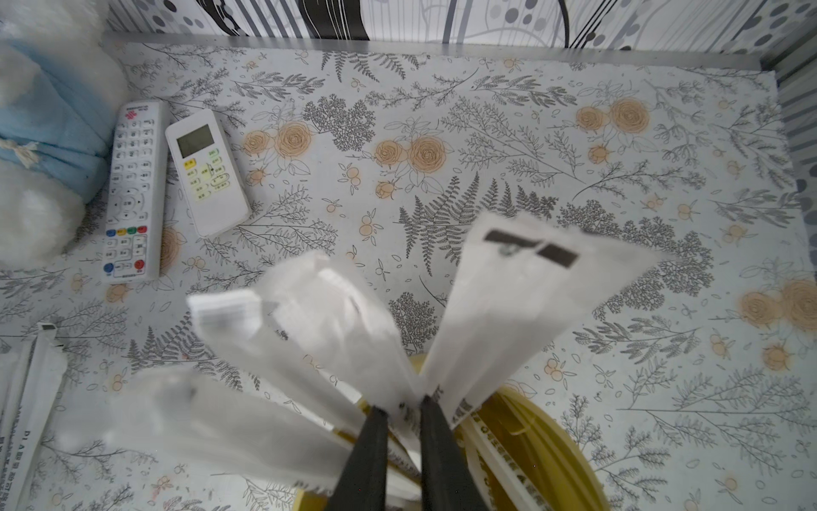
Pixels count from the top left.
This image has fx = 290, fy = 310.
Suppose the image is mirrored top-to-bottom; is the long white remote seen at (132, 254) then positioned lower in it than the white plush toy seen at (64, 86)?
no
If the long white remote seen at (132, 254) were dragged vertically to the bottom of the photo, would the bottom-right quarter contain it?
no
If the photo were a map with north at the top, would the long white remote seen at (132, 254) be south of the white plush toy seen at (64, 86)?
yes
